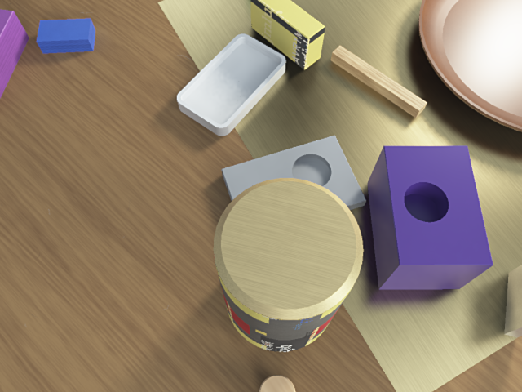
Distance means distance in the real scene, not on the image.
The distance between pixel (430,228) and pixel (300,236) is 10.4 centimeters.
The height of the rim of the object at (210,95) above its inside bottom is 0.8 centimeters.
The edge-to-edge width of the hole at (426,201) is 2.8 centimeters.
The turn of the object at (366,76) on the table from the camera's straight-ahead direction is 48°.
